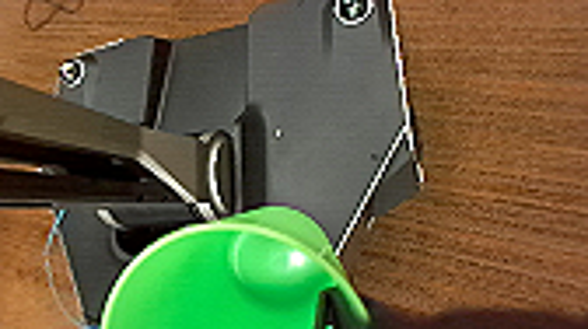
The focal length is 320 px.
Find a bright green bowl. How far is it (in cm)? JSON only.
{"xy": [229, 285], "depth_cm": 17.9}
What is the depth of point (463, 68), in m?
0.673
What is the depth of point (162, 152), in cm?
31.3
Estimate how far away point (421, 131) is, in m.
0.678
